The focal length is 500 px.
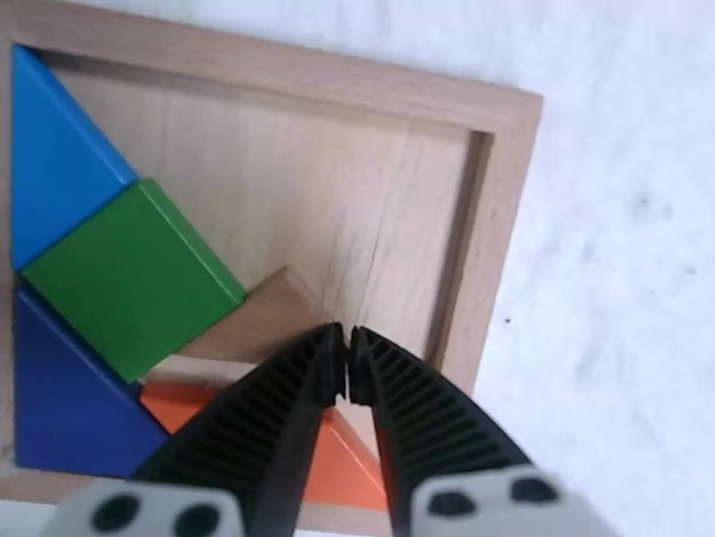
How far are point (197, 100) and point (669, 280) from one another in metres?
0.123

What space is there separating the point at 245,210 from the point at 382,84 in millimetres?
42

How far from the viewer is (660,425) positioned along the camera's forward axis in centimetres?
14.1

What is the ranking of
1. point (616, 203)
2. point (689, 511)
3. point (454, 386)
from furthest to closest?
1. point (689, 511)
2. point (616, 203)
3. point (454, 386)

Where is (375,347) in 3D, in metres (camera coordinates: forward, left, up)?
(0.116, -0.001, -0.018)

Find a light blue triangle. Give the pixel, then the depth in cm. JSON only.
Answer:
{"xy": [56, 156], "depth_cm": 10.5}

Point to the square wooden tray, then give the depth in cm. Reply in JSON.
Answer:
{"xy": [503, 223], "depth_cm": 11.7}

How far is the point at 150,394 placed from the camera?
12.2 cm

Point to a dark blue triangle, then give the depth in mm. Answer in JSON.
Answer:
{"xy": [56, 392], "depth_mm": 120}

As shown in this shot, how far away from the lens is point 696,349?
135 mm

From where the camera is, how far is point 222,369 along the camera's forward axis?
0.126 meters

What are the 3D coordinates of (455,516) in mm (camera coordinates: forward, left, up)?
(68, -11, -33)

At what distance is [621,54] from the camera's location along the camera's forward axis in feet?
0.378

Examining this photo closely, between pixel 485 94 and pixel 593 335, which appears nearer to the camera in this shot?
pixel 485 94

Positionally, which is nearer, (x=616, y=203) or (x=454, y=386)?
(x=454, y=386)

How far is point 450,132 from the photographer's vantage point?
0.116 m

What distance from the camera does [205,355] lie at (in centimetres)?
12.2

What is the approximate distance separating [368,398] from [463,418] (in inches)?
1.02

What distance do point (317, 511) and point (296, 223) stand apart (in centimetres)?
7.7

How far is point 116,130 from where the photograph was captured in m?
0.112

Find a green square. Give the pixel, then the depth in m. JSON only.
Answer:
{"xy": [127, 274], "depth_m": 0.112}
